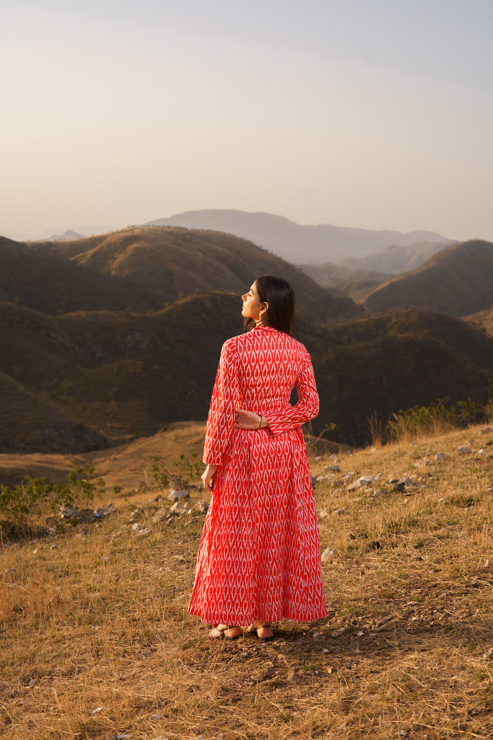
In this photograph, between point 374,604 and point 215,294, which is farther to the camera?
point 215,294

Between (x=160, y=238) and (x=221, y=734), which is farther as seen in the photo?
(x=160, y=238)

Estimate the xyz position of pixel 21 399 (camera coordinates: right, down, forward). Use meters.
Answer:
(-7.92, 1.05, 19.20)

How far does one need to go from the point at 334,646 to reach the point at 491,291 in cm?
8251

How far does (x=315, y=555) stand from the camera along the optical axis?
9.71ft

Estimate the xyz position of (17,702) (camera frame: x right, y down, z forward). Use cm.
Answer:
(-115, 167, 274)

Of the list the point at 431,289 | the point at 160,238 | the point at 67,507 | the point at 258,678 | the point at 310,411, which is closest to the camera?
the point at 258,678

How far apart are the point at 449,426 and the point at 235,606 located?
9524 millimetres

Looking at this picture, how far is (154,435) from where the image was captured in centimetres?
1952

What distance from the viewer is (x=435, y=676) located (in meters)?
2.29

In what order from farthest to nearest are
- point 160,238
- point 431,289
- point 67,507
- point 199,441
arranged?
point 431,289, point 160,238, point 199,441, point 67,507

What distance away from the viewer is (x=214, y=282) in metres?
50.0

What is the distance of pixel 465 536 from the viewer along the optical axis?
3.98 m

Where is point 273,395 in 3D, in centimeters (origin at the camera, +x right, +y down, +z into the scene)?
(15, 14, 298)

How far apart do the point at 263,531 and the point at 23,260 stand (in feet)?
134

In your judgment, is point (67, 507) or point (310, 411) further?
point (67, 507)

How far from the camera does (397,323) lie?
1519 inches

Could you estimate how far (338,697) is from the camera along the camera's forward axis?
226cm

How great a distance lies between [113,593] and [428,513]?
264 cm

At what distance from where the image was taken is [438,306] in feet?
237

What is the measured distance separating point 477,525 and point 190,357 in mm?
25870

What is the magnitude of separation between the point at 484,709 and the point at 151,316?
100 feet

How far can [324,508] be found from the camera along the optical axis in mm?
5488
